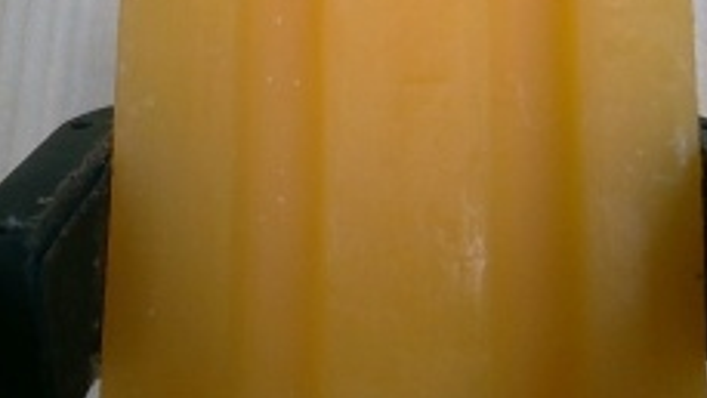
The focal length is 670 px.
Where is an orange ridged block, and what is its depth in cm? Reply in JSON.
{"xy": [405, 297], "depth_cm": 7.1}
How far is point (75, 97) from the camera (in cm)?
16.7
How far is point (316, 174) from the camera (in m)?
0.073
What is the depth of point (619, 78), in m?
0.074
